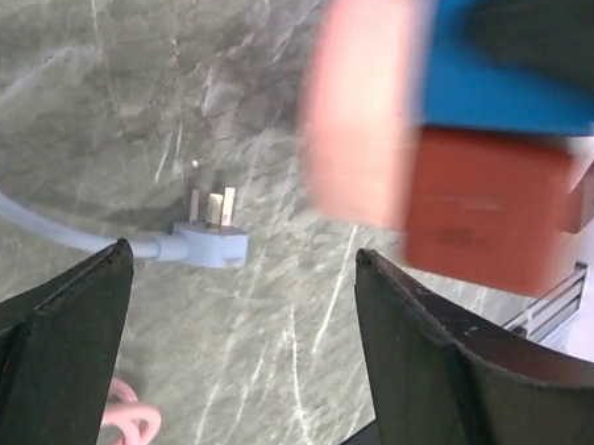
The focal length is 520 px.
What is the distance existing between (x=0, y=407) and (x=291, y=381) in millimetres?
292

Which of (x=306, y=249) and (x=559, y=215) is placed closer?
(x=559, y=215)

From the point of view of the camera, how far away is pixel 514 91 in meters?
0.158

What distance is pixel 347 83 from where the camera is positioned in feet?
0.544

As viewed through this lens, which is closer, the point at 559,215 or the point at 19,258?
the point at 559,215

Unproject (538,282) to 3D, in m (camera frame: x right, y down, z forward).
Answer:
(0.083, 0.020, 0.184)

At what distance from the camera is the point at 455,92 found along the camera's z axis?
164mm

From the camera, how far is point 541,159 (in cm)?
16.8

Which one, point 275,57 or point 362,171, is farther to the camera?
point 275,57

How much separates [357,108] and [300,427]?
28.2cm

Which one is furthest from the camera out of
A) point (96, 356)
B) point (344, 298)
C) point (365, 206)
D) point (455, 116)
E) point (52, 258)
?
point (344, 298)

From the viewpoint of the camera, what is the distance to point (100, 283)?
121mm

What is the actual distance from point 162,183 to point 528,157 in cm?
15.5

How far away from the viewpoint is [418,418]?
91 millimetres

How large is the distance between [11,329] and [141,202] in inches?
6.14

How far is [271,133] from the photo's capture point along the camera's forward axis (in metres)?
0.277

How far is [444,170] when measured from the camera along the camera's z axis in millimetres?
181

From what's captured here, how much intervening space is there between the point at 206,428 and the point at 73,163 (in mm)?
184

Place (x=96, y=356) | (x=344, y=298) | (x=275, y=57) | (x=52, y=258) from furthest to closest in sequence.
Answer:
(x=344, y=298)
(x=275, y=57)
(x=52, y=258)
(x=96, y=356)

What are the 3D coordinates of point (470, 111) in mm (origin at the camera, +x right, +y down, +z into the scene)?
(55, -35, 165)

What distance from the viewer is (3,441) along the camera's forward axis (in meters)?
0.078

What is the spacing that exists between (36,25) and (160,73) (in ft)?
0.179

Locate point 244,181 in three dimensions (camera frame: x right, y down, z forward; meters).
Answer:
(-0.028, -0.022, 0.273)
